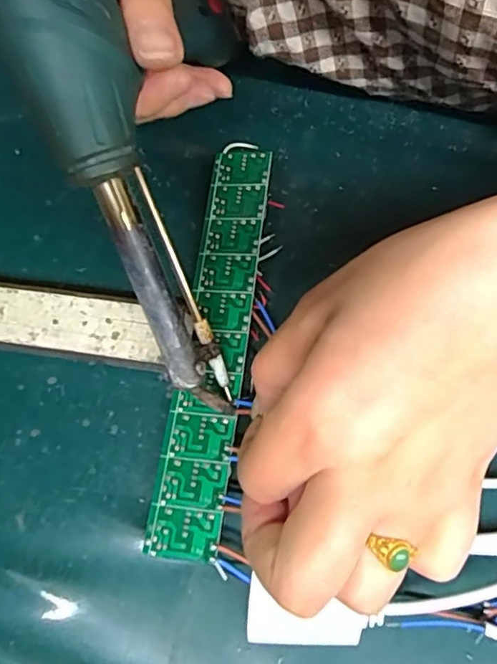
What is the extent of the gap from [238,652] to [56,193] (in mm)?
235

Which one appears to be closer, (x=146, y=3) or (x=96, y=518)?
(x=146, y=3)

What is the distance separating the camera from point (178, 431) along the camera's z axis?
9.58 inches

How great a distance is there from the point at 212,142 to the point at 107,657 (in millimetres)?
248

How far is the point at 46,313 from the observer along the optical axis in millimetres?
248

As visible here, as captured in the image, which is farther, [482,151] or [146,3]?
[482,151]

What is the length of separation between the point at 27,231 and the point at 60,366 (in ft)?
0.251

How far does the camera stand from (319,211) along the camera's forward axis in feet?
0.935

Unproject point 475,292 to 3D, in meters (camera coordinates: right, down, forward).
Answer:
(0.066, -0.011, 0.153)

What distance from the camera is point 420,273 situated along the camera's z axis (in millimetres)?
157

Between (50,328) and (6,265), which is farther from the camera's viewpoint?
(6,265)

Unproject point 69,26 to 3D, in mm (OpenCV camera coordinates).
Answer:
(-57, -98, 170)

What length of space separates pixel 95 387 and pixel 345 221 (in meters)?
0.150

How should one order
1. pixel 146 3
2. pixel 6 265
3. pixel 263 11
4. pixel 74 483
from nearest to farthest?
pixel 146 3
pixel 263 11
pixel 74 483
pixel 6 265

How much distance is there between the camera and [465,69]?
0.695ft

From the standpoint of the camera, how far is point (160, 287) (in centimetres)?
20.6

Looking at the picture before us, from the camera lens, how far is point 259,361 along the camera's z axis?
0.208 m

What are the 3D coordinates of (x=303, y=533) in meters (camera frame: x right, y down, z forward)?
(0.017, 0.060, 0.168)

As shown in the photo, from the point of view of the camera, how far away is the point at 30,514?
9.85 inches

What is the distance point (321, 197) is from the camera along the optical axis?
11.34 inches

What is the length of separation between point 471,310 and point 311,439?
0.060 meters

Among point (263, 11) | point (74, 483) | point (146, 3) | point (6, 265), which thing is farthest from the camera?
point (6, 265)

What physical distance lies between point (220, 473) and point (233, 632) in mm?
63
